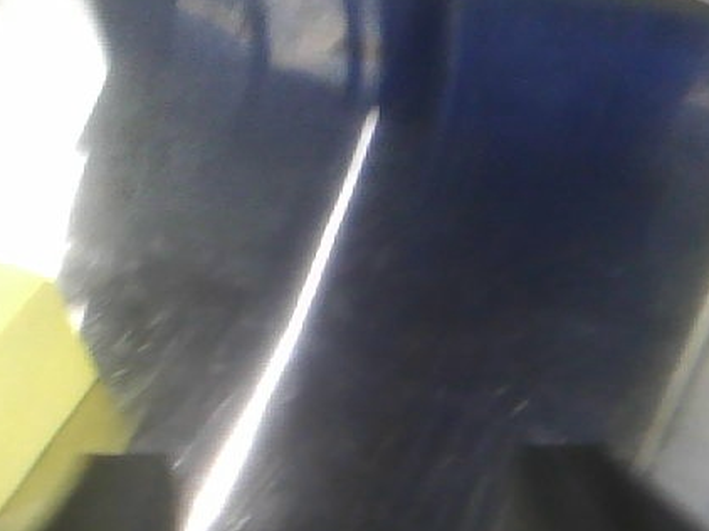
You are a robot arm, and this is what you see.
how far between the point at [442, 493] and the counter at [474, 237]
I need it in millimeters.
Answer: About 119 mm.
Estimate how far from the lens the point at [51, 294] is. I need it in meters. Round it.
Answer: About 0.26 m.
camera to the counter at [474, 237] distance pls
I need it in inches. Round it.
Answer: About 14 in.
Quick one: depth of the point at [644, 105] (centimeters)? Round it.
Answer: About 42 cm.
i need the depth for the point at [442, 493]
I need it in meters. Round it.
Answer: About 0.28 m.
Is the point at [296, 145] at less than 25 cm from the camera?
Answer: No.
